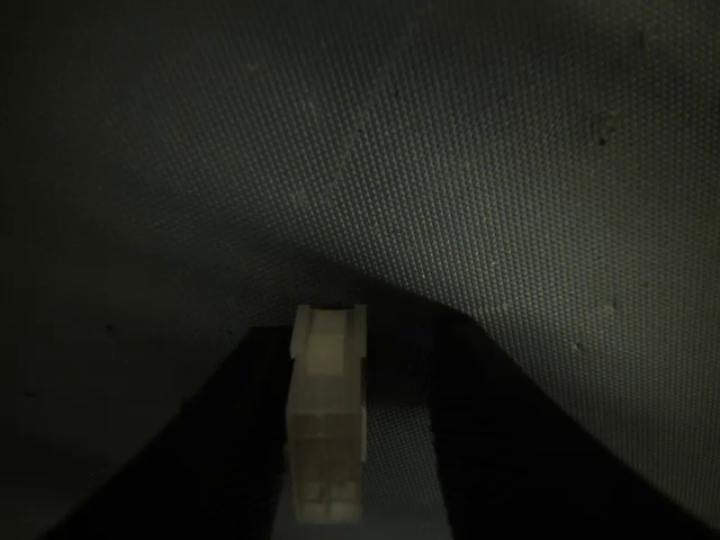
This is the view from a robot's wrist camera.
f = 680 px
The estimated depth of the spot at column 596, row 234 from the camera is 0.109 m.
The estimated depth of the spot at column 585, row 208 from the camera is 0.107 m.
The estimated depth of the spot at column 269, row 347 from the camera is 0.106 m.
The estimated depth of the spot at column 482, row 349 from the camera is 0.102 m.
